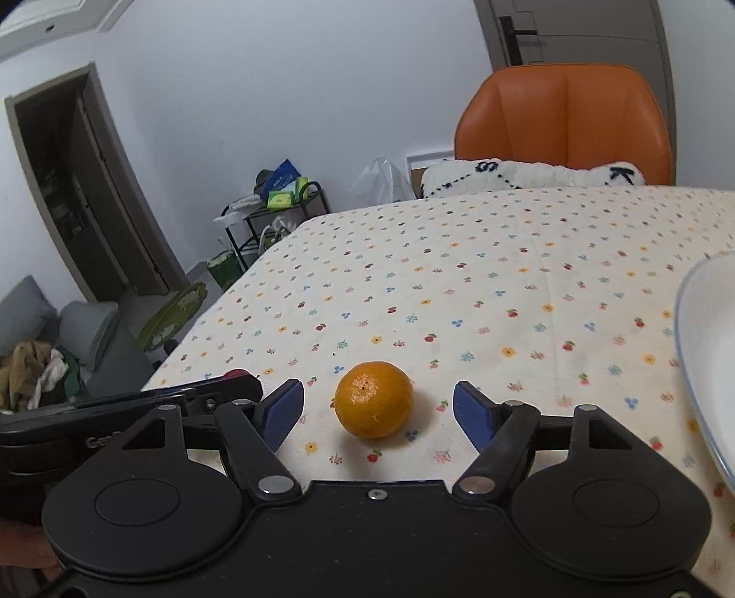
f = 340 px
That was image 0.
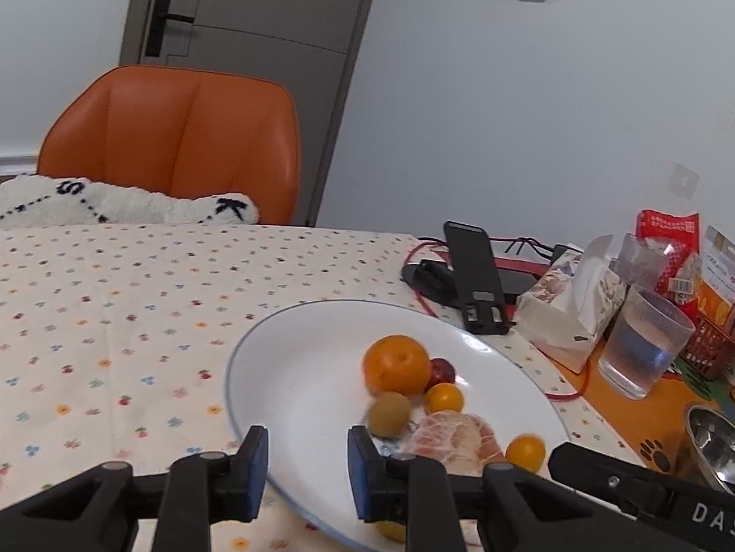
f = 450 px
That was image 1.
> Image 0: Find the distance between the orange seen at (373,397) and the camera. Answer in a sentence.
The z-distance from the camera to the orange seen at (373,397) is 15 centimetres.
